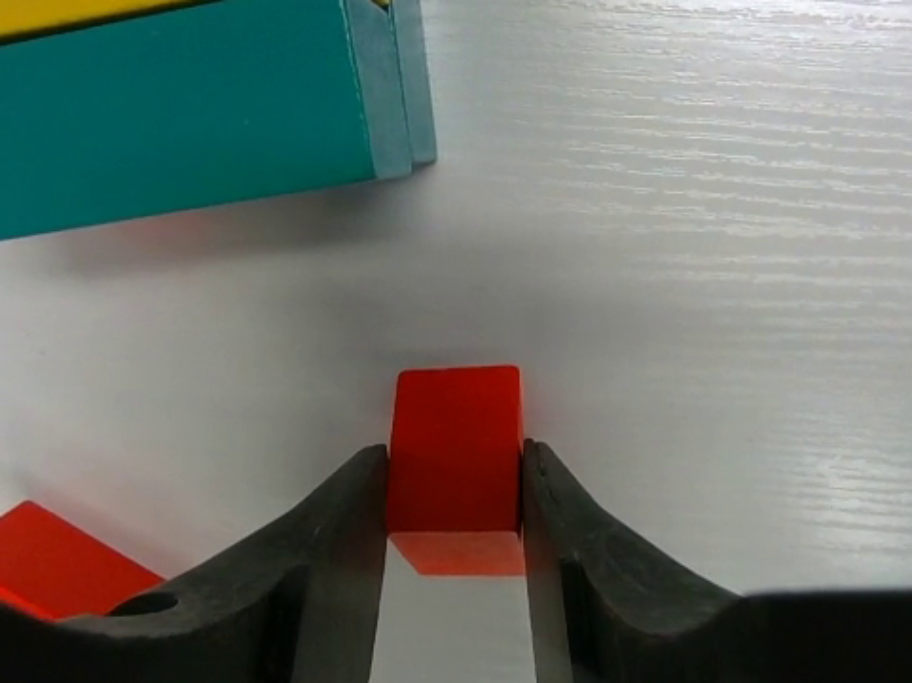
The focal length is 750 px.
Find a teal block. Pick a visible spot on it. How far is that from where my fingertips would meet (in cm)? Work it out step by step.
Where the fingertips would meet: pixel (455, 463), depth ≈ 14.9 cm
Teal block: pixel (264, 93), depth ≈ 9.6 cm
Forward = object depth - fingertip depth = 9.6 - 14.9 = -5.3 cm
Right of the fingertips ≈ -2.3 cm
Down from the fingertips ≈ -5.4 cm
Distance = √(forward² + right² + down²) = √((-5.3)² + (-2.3)² + (-5.4)²) = 7.9 cm
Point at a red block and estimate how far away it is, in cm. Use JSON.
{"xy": [29, 560], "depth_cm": 15.9}
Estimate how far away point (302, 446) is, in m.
0.16
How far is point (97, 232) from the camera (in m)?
0.15
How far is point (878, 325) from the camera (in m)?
0.14
